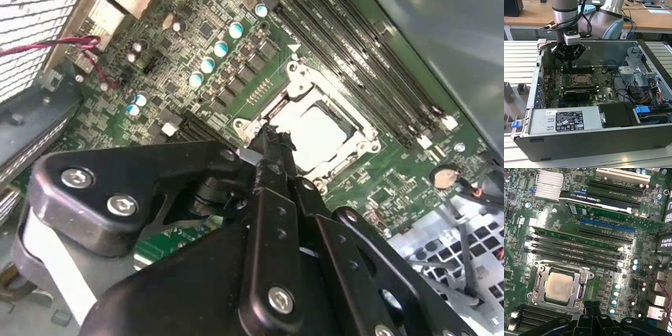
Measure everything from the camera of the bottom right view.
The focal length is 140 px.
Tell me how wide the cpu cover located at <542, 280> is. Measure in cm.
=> 8.2 centimeters
